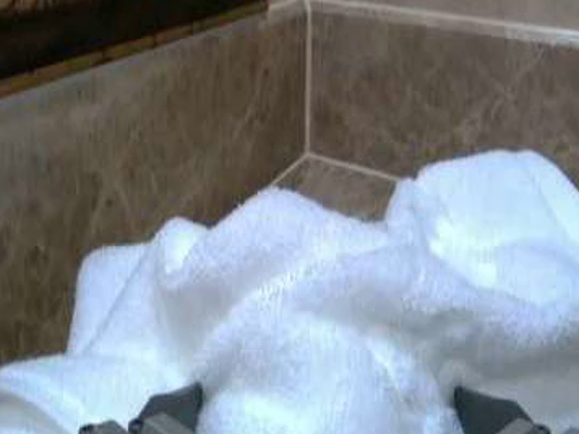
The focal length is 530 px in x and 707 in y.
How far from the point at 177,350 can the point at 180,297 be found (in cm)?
1.5

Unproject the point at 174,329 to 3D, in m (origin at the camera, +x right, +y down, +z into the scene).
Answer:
(-0.044, 0.032, 0.204)

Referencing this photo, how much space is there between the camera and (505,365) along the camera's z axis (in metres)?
0.20

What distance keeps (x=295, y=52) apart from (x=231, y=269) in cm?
33.4

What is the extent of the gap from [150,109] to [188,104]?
0.126ft

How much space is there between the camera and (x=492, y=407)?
184 millimetres

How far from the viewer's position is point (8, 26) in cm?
25.3

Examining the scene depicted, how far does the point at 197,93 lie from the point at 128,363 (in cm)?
22.2

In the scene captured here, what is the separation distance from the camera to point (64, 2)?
0.27m

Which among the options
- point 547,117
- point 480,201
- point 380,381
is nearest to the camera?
point 380,381

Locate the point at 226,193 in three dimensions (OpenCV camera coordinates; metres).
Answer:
(-0.053, -0.015, 0.440)

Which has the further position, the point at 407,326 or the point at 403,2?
the point at 403,2

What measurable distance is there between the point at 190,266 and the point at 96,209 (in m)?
0.14

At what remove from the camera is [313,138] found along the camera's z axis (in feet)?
1.81

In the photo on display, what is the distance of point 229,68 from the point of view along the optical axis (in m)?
0.42

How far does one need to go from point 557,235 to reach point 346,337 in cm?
11.5

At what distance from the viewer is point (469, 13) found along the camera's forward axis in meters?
0.46

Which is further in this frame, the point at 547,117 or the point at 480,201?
the point at 547,117

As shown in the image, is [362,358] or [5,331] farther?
[5,331]

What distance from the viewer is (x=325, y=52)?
20.61 inches

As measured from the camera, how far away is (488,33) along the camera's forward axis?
0.45m

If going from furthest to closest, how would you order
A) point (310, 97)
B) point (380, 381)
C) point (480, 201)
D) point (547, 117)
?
point (310, 97) → point (547, 117) → point (480, 201) → point (380, 381)

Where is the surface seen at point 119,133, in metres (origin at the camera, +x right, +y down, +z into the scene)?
(-0.106, -0.039, 0.330)
